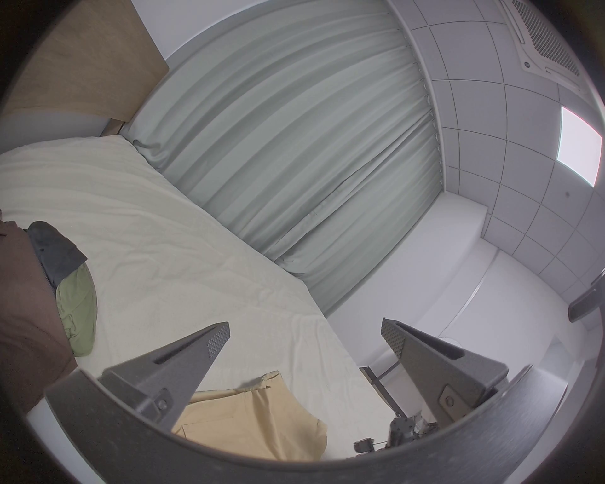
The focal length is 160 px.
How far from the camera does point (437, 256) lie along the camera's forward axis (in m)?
1.74

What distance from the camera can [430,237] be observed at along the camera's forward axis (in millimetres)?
1900

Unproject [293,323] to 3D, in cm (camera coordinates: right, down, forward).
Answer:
(-4.8, 42.9, 81.7)

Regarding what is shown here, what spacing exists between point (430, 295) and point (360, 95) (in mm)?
2185

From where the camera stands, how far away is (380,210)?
165.2 cm

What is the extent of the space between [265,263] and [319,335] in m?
0.65

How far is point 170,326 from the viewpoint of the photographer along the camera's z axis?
28.9cm

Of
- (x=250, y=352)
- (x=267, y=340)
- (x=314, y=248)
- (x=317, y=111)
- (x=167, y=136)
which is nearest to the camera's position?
(x=250, y=352)

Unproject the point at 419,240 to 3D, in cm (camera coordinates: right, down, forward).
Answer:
(162.7, -2.6, 198.2)

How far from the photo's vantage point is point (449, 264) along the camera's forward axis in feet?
5.27

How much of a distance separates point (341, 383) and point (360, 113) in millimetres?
1805

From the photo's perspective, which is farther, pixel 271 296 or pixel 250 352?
pixel 271 296

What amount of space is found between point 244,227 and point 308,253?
0.65 metres

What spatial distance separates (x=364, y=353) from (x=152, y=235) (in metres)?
2.21

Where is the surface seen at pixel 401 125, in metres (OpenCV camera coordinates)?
(0.997, -1.179, 1.270)

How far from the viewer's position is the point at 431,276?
5.517 feet

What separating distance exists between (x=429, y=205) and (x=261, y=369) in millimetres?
2812

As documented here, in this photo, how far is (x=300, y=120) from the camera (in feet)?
3.19

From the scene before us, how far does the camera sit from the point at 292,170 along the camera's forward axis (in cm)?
112.4

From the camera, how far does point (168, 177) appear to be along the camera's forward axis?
808 millimetres

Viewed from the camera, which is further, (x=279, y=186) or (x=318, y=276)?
(x=318, y=276)

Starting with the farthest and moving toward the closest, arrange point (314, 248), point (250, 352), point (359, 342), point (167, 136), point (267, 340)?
1. point (359, 342)
2. point (314, 248)
3. point (167, 136)
4. point (267, 340)
5. point (250, 352)

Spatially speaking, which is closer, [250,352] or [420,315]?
[250,352]
